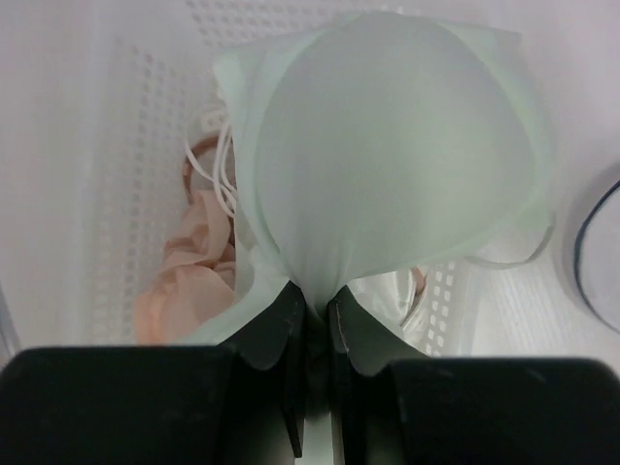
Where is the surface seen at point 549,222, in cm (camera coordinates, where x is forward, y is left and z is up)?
(32.5, -20.8, 0.9)

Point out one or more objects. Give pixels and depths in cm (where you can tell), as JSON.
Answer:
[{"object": "white perforated basket", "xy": [125, 145], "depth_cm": 27.3}, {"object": "peach-pink garment", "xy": [189, 281], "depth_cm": 27.6}, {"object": "pale green bra", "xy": [397, 164]}]

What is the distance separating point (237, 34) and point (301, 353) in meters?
0.284

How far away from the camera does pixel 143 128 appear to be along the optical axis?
0.944 feet

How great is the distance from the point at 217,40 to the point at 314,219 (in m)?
0.245

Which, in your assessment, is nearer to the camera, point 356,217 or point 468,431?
point 468,431

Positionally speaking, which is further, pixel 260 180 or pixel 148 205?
pixel 148 205

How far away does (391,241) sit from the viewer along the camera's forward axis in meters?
0.125

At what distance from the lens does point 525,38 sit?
322 mm

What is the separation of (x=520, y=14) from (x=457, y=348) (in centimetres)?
29.7

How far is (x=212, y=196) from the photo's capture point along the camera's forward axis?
0.299 meters

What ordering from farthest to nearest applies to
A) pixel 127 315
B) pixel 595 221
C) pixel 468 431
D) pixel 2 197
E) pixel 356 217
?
pixel 2 197 > pixel 595 221 > pixel 127 315 > pixel 356 217 > pixel 468 431

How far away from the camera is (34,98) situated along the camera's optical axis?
0.360m

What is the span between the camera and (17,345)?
0.382m

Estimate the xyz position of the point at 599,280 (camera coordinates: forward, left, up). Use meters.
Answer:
(0.317, -0.247, -0.041)

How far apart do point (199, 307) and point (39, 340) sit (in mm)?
220

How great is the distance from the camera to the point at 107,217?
0.870 ft

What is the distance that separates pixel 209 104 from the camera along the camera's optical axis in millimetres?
330
